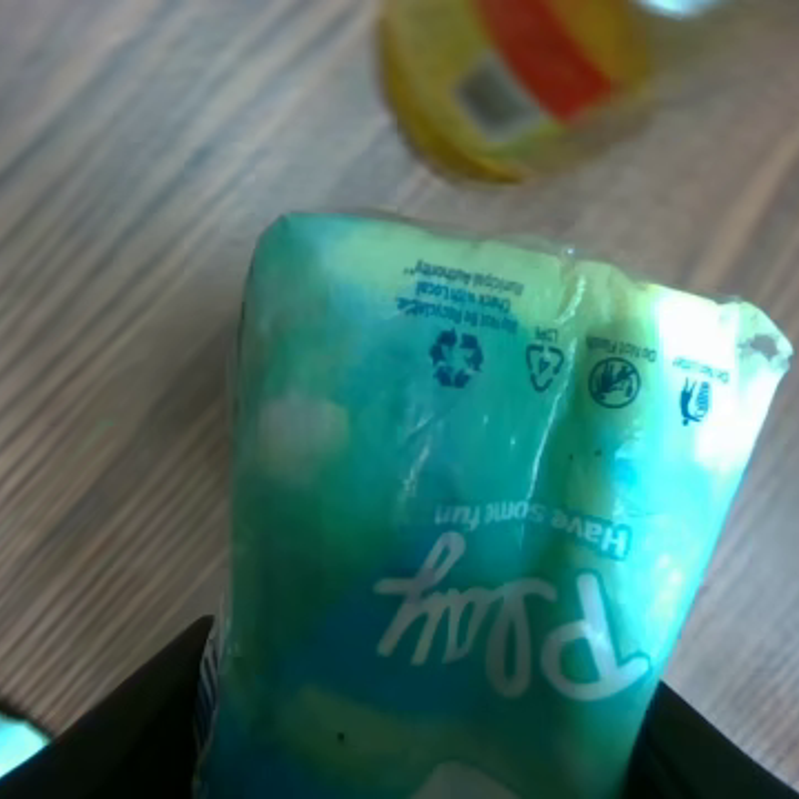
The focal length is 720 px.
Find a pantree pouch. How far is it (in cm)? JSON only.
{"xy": [502, 409], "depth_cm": 6.5}
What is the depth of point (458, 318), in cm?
6.4
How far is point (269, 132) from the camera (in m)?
0.191
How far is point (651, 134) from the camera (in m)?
0.209
